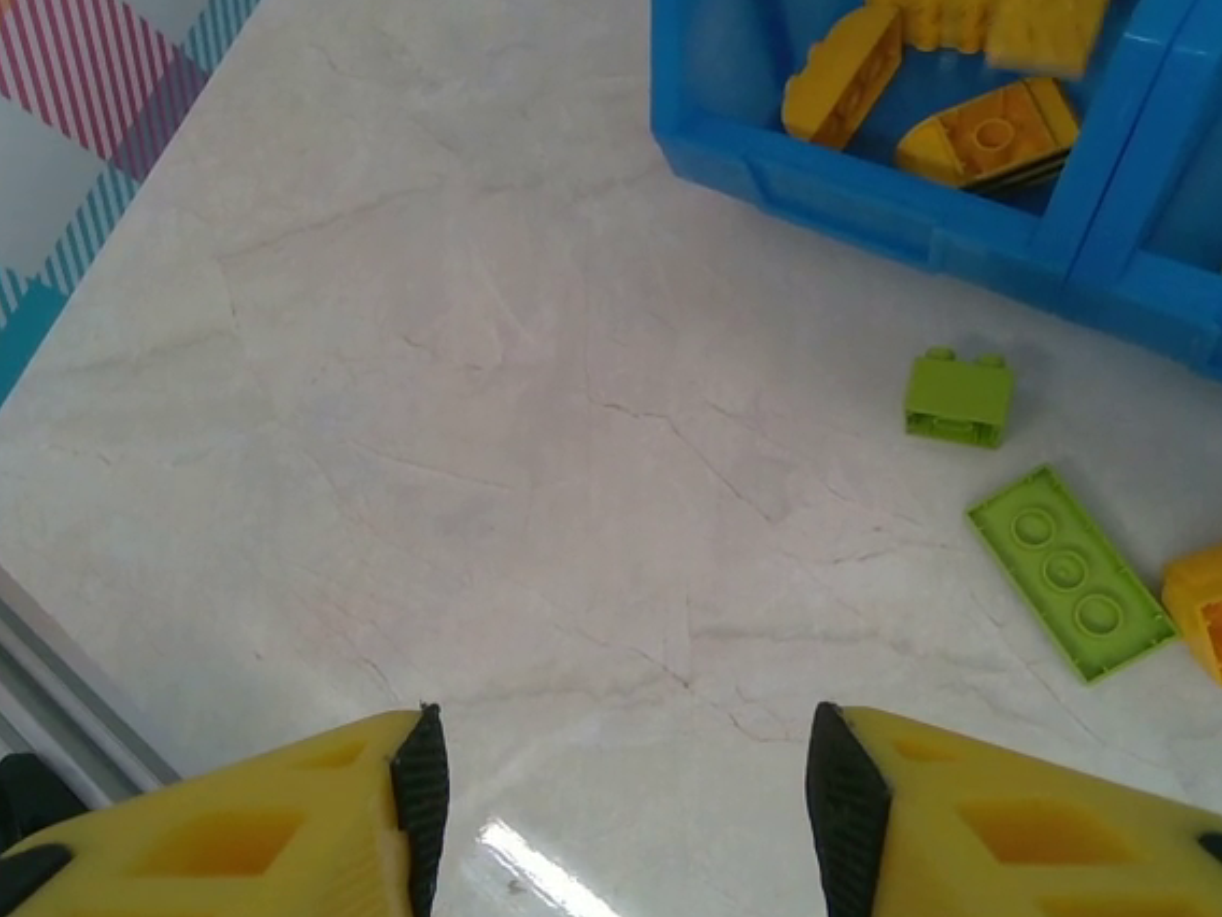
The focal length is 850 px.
With the gripper fingers opening to 0.017 m, is the small lime brick @ (958, 394) too wide to fit between them? Yes or no?
Yes.

is the small lime brick @ (958, 394) down or up from the flat lime plate @ (1074, 571) in the frame
Up.

